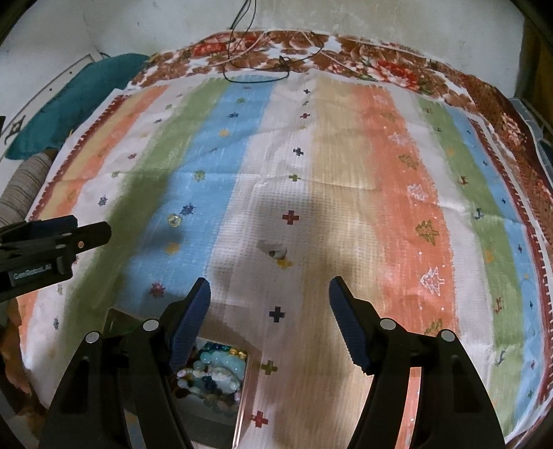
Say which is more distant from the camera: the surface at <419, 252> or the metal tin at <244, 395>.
The surface at <419, 252>.

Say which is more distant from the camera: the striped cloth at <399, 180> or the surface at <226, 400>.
The striped cloth at <399, 180>.

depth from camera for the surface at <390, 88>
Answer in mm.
About 469 millimetres.

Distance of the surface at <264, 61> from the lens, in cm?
About 55.8 centimetres.

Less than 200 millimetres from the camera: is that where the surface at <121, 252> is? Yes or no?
No.

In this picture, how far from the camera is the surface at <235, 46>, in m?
About 0.624 metres.

